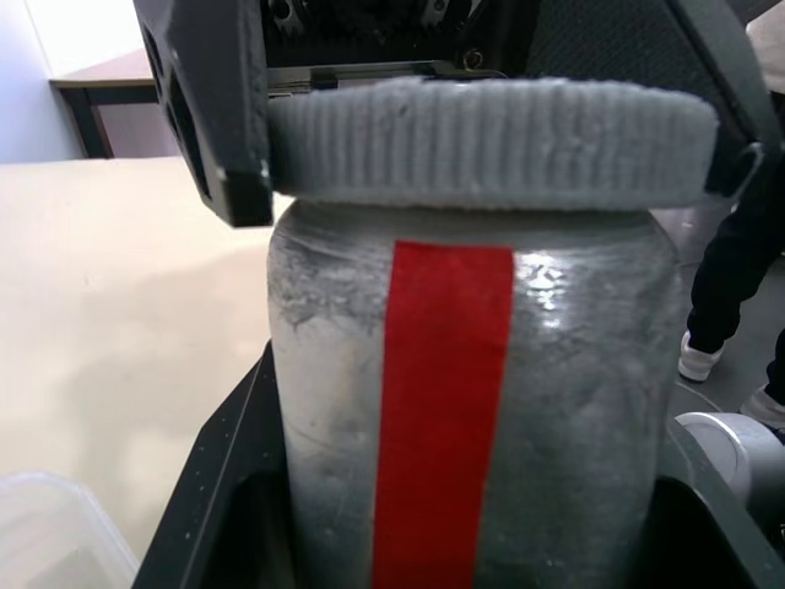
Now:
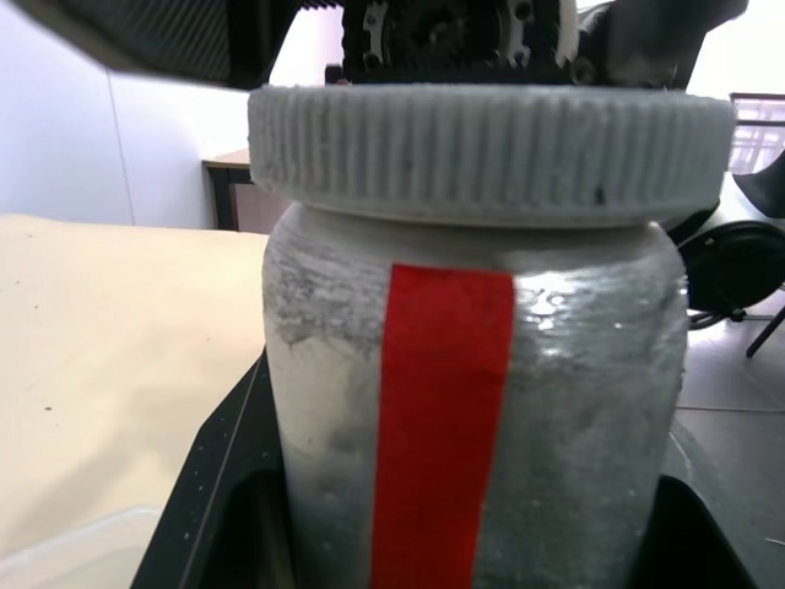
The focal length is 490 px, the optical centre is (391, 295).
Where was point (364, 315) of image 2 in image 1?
moved
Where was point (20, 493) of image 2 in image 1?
out of view
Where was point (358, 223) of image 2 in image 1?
moved
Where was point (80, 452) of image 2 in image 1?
out of view
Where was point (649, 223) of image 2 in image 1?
on the gripper
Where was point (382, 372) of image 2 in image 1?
moved
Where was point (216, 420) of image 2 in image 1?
on the gripper
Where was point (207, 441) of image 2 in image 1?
on the gripper
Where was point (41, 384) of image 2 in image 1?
out of view
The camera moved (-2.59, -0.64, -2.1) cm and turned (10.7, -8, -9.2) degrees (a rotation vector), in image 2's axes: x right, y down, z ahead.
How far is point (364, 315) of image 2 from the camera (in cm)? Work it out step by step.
In image 1: it moved, so can't triangulate
Depth ≈ 5.9 cm
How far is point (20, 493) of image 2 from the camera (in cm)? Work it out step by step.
In image 1: out of view, so can't triangulate
Depth ≈ 28.4 cm
